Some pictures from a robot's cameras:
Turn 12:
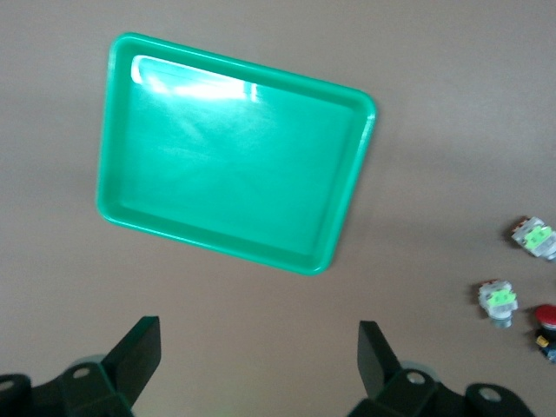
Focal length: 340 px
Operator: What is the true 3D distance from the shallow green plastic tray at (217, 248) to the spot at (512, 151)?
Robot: 41.4 centimetres
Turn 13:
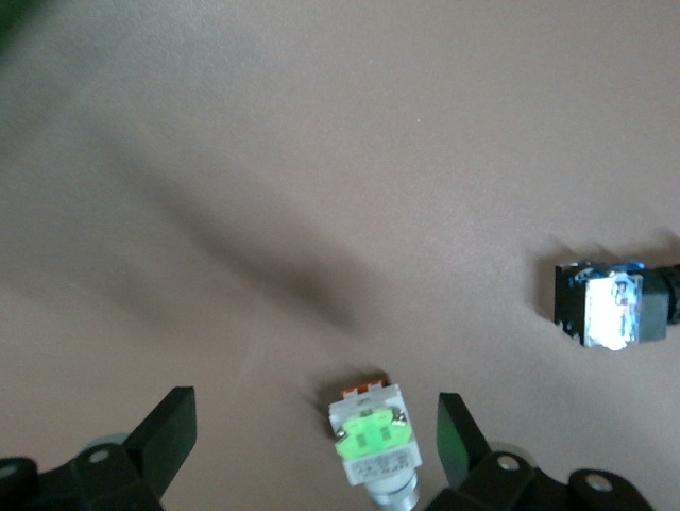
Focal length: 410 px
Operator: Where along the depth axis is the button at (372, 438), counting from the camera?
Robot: 19.4 centimetres
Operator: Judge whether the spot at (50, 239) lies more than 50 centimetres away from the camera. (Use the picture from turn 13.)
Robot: No
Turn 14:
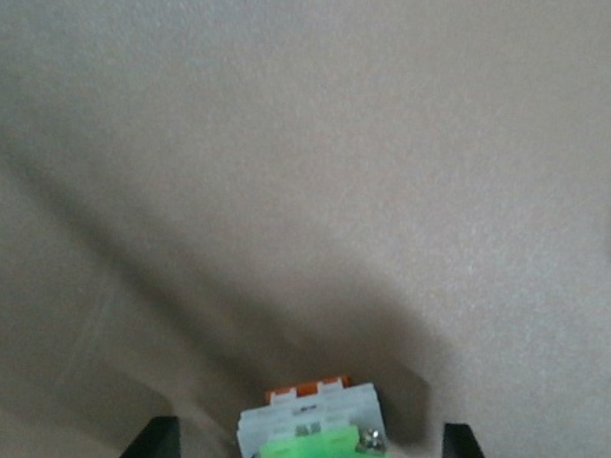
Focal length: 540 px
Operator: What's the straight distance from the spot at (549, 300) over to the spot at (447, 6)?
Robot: 8.6 centimetres
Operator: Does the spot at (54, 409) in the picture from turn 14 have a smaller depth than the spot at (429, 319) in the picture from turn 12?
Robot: Yes
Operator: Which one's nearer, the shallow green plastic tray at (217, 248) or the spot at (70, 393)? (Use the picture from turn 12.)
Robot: The spot at (70, 393)
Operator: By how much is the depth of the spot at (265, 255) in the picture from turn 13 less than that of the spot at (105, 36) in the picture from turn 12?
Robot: 22.7 centimetres
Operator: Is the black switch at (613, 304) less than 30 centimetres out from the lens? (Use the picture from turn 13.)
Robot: Yes
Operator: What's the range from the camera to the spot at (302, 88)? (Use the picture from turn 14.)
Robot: 14.0 centimetres
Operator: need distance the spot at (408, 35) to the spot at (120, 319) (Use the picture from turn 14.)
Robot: 10.7 centimetres
